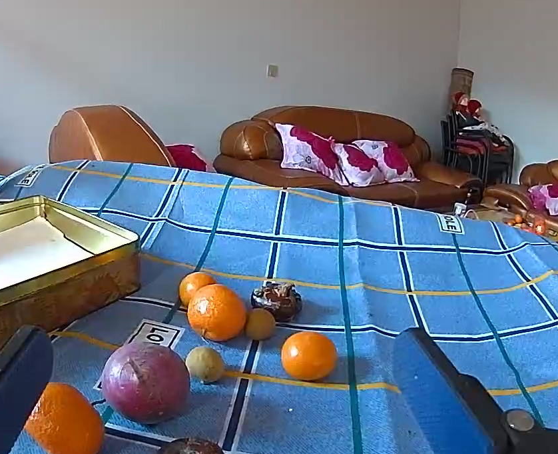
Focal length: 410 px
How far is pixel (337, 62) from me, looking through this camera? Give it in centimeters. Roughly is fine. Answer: From the viewpoint of this photo, pixel (337, 62) is 327 centimeters away.
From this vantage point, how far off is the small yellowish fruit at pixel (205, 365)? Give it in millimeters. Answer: The small yellowish fruit at pixel (205, 365) lies at roughly 264 millimeters from the camera.
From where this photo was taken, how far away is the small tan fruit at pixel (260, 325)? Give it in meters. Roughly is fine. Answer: The estimated depth of the small tan fruit at pixel (260, 325) from the camera is 0.32 meters.
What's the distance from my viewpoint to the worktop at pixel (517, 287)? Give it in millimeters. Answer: Looking through the camera, the worktop at pixel (517, 287) is about 418 millimeters away.
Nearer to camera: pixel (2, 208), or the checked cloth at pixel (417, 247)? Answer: Between pixel (2, 208) and the checked cloth at pixel (417, 247), the one closer to the camera is pixel (2, 208).
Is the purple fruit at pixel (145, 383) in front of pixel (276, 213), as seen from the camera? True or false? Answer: True.
